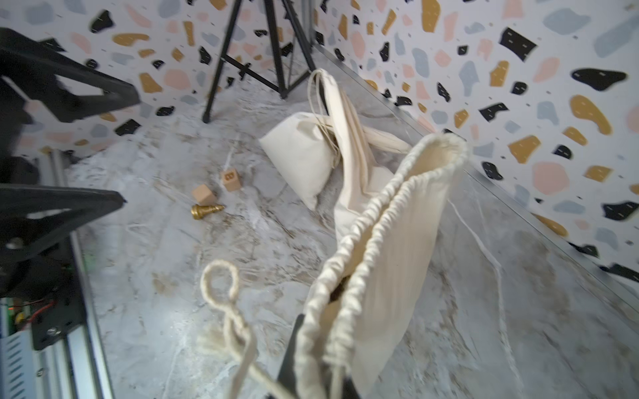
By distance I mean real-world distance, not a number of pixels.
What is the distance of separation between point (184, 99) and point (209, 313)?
0.545 meters

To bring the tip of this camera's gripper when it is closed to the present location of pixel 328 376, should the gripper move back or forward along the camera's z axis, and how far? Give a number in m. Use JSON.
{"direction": "back", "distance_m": 0.032}

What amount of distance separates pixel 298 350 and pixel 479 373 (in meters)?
0.396

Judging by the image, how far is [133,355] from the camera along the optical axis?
0.342m

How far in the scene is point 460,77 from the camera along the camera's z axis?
1.405ft

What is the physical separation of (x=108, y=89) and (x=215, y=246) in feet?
0.932

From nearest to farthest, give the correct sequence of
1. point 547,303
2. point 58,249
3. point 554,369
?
point 554,369, point 547,303, point 58,249

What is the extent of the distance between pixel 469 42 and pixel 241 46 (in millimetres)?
554

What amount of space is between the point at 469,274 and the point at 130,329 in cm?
56.6

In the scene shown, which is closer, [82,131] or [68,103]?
[68,103]

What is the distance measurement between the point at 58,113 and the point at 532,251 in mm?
658

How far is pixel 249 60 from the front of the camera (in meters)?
0.669

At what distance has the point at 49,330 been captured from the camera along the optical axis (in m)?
0.345

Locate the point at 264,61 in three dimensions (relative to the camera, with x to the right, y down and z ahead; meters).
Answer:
(-0.156, -0.395, 0.692)

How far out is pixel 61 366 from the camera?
0.338 m

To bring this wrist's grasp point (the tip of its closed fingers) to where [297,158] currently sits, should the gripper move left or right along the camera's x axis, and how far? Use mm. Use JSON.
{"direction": "left", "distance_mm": 30}

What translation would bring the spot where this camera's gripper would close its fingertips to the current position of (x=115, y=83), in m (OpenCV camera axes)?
(-0.168, -0.140, 0.091)

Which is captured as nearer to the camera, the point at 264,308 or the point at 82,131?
the point at 264,308

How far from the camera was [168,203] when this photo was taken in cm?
45.8

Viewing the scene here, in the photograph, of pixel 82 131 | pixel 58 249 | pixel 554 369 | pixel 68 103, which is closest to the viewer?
pixel 68 103

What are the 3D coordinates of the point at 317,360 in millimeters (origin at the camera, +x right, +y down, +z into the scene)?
(1, 50, 73)

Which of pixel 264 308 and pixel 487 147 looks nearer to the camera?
pixel 264 308

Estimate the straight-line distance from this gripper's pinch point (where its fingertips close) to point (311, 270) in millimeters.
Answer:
303

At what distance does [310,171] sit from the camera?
399 mm

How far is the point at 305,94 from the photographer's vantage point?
0.593 metres

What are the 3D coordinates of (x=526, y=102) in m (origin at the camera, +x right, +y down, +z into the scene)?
(0.350, -0.148, 0.369)

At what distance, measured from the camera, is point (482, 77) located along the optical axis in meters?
0.400
